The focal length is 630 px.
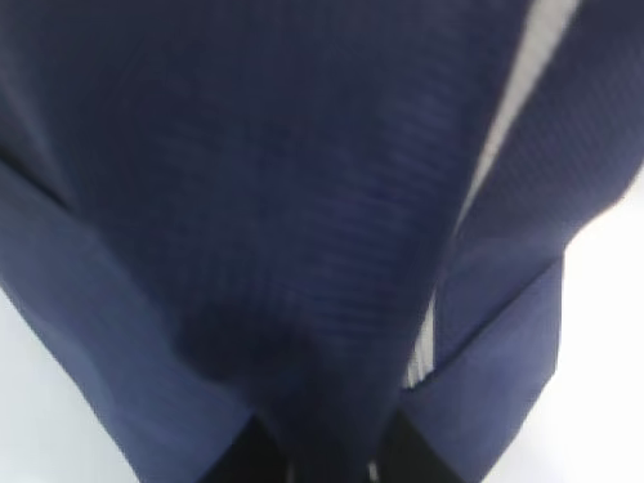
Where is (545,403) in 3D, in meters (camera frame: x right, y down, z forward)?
(0.093, 0.067, 0.266)

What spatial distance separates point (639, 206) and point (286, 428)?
10.80 inches

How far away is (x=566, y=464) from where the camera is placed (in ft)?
0.844

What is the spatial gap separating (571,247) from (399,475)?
0.244 meters

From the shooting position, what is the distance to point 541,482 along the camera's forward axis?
0.832 ft

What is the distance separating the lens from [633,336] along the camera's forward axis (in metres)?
0.282

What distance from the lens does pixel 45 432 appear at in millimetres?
243

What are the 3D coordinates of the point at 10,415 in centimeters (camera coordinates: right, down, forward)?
(-11.9, 6.7, 24.4)

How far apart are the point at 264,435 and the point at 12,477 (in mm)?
192

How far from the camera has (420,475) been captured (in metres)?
0.079

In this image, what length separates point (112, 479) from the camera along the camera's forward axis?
9.40 inches

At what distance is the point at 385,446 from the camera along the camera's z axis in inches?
3.38

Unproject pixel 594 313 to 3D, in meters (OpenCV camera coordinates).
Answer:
(0.121, 0.032, 0.285)

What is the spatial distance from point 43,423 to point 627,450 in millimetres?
233

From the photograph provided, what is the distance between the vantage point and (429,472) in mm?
80

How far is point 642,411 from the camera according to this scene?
0.269 meters
